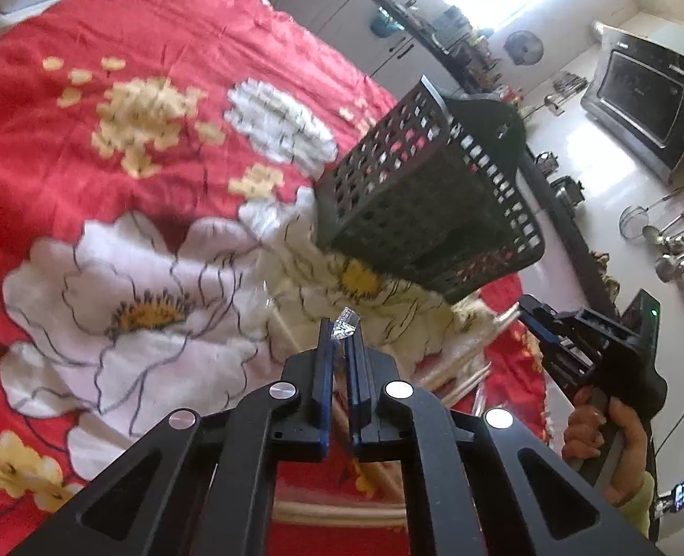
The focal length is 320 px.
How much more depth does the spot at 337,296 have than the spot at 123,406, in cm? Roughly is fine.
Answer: Around 11 cm, I think.
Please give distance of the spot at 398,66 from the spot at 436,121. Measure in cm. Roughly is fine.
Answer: Looks like 177 cm.
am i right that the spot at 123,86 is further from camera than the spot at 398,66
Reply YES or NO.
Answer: NO
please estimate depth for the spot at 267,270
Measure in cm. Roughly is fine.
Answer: Looks like 17 cm.
